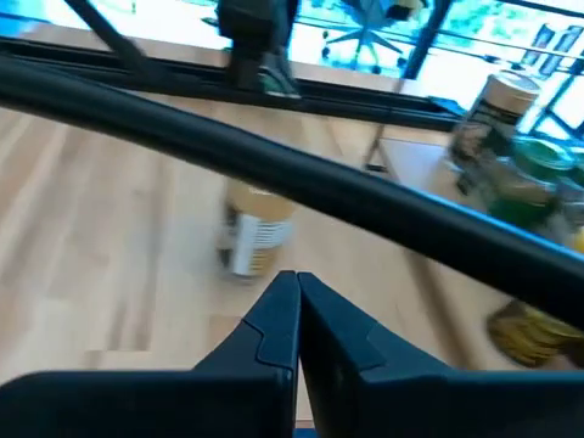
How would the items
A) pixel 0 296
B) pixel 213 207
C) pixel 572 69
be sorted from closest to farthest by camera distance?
pixel 0 296
pixel 213 207
pixel 572 69

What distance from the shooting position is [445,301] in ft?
1.158

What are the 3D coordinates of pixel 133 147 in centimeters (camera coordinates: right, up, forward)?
(-19.1, 8.5, 46.0)

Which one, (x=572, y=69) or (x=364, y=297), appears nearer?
(x=364, y=297)

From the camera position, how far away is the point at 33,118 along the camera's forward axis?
456mm

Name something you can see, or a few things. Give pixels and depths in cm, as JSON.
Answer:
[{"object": "jar", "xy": [256, 231], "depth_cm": 30.7}]

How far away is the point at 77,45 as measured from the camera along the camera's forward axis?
58.6 centimetres

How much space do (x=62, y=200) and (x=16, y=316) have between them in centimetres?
13.4

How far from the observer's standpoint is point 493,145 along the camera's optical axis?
42.6 cm

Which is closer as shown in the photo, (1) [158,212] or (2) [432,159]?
(1) [158,212]

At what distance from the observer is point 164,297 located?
1.074 ft

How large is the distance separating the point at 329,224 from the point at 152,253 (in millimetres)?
192

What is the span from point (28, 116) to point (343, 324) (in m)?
0.529

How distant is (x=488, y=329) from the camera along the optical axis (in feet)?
1.071

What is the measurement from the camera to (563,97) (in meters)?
3.209

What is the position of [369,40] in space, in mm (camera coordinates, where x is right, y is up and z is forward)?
(567, 1321, 2976)

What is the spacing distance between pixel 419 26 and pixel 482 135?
2834mm

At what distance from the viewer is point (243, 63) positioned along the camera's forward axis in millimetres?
560
